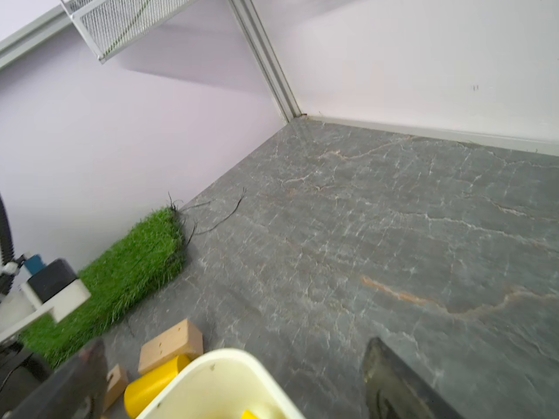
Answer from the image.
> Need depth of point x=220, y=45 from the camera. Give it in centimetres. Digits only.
58.2
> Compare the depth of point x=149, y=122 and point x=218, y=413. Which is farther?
point x=149, y=122
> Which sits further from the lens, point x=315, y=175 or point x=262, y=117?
point x=262, y=117
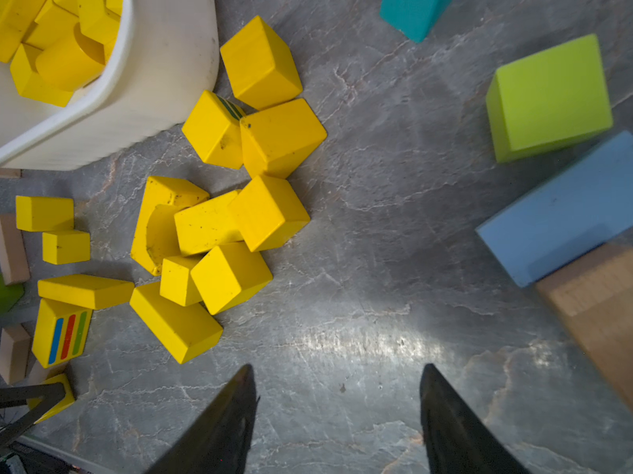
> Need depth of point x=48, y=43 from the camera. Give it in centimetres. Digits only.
24.2
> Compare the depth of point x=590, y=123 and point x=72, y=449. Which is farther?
point x=72, y=449
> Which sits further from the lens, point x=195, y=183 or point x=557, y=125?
point x=195, y=183
